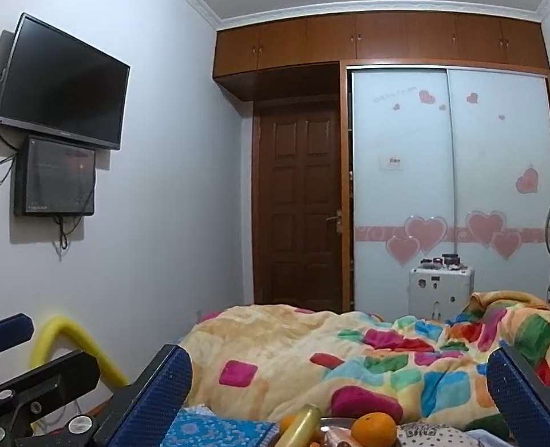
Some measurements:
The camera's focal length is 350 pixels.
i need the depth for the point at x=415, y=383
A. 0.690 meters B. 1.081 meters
A.
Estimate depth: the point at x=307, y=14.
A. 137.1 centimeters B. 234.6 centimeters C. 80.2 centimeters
B.
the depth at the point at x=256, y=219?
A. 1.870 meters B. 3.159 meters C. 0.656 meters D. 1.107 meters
B.
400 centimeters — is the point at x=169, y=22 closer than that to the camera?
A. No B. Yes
B.
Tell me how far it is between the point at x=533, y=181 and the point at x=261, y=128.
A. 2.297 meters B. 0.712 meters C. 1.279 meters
A.
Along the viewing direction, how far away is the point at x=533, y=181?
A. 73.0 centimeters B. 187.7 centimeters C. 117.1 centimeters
B.
